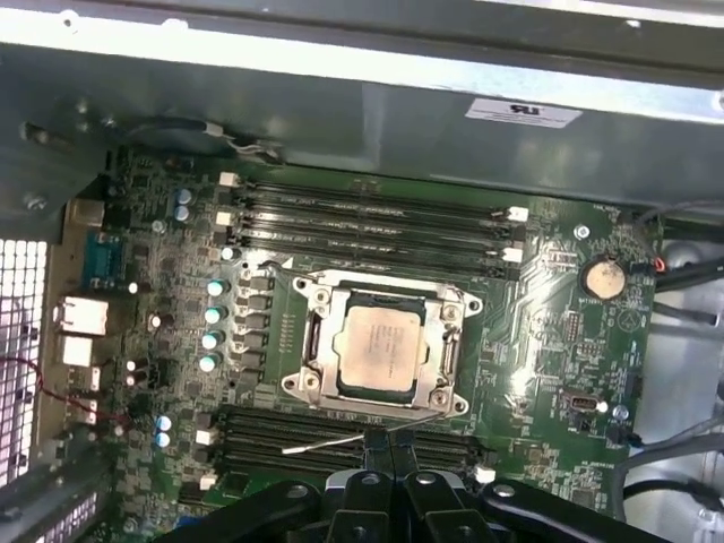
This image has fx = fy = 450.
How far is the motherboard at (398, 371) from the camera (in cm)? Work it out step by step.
Real size ≈ 28.6 cm
Edges: (105, 343), (638, 394)
Size in pixels = √((638 − 105)² + (394 − 343)²) = 535 px
Depth = focal length × real size ÷ size in pixels = 450 × 28.6 ÷ 535 = 24.1 cm
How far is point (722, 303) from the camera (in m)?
0.255
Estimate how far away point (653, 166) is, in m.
0.168
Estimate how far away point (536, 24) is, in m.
0.090
